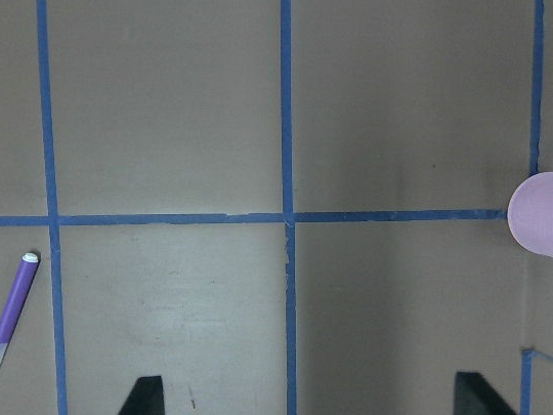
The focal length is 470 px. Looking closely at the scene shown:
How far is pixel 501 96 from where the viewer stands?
0.470 metres

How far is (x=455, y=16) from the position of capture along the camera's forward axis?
0.465 m

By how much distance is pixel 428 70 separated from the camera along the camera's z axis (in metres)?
0.469

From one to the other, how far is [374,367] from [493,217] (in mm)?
193

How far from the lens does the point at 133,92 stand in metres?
0.472

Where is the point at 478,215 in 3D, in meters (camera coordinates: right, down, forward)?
(0.202, 0.008, 0.477)

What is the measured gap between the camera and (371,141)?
0.474 m

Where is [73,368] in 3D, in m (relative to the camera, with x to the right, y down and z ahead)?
(-0.213, 0.169, 0.492)

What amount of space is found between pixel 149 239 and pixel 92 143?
4.37 inches

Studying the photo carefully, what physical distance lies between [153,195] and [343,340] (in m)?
0.245

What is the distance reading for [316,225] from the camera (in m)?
0.480

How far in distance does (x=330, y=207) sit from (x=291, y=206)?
3.9 centimetres

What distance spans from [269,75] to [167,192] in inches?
6.10

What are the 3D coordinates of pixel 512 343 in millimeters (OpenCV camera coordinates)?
(241, 139, 486)

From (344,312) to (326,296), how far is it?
0.081 feet

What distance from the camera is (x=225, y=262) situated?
0.484m

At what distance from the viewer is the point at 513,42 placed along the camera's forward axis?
1.529ft

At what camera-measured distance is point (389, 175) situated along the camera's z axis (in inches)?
18.74
